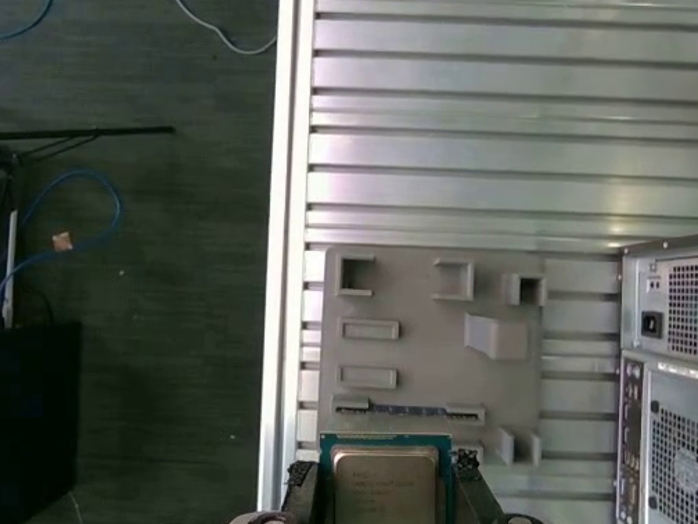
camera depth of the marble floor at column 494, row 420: Not in frame
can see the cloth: No
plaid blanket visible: No
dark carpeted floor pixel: column 159, row 387
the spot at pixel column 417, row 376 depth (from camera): 21.3 inches
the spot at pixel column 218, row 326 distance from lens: 55.4 inches
